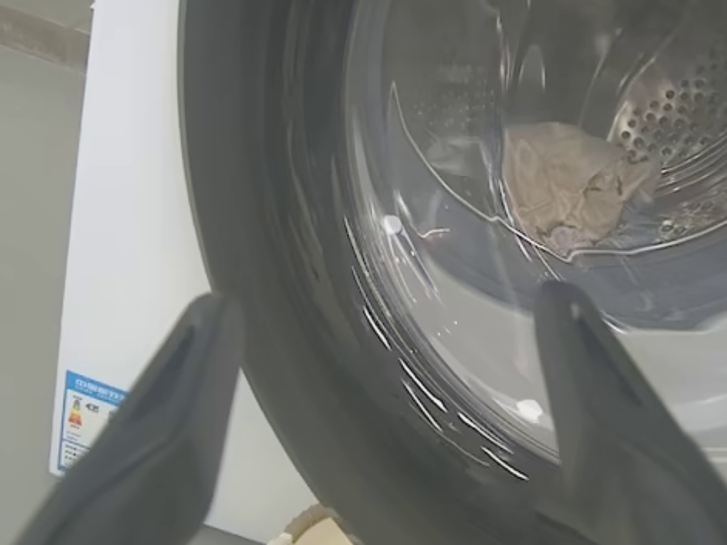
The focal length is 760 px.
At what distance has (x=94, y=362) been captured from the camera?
0.541m

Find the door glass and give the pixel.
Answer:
(718,94)

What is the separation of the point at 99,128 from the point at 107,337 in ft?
0.503

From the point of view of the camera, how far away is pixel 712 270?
0.436 meters

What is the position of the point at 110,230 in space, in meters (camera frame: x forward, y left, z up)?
(0.478, 0.156, 0.026)

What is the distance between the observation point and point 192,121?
15.58 inches

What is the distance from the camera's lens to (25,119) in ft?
3.322

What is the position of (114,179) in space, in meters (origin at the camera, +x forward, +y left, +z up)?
(0.458, 0.148, 0.056)

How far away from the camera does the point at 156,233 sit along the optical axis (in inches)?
18.63

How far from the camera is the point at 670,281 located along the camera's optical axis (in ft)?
1.458

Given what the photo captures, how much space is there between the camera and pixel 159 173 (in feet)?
1.472

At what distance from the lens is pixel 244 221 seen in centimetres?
41.0
